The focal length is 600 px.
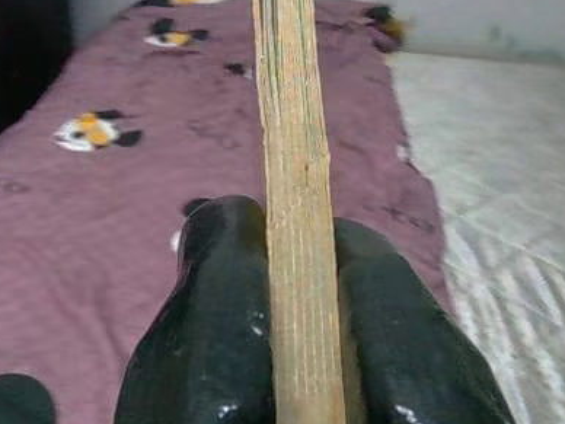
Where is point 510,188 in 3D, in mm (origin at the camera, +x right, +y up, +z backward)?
(322, 34, -857)

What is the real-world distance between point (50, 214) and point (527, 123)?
80.2 cm

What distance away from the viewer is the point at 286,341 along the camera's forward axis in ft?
0.232

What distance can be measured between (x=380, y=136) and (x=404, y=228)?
22.7 cm

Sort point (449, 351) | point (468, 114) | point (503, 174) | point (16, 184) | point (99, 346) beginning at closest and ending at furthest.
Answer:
1. point (449, 351)
2. point (99, 346)
3. point (16, 184)
4. point (503, 174)
5. point (468, 114)

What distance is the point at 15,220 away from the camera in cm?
69.4

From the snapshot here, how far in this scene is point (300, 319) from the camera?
0.236ft

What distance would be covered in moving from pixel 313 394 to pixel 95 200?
27.99 inches

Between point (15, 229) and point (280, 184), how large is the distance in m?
0.675

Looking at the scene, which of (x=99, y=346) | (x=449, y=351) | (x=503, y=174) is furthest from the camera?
(x=503, y=174)

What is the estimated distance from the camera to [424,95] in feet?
3.675

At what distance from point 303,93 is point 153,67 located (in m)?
1.011

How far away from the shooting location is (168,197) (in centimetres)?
75.0

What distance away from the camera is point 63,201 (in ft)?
2.399

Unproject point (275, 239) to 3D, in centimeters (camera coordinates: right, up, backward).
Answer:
(-0.1, -0.4, -7.8)

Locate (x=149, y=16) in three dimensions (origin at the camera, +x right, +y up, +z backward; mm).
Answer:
(-279, 409, -1215)

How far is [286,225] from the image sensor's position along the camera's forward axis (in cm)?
7.9

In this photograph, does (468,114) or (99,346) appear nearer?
(99,346)

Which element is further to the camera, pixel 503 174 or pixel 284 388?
pixel 503 174

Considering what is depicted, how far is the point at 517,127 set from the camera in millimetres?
1028

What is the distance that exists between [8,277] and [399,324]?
62.2 centimetres

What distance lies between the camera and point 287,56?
96mm

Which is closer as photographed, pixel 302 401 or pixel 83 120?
pixel 302 401
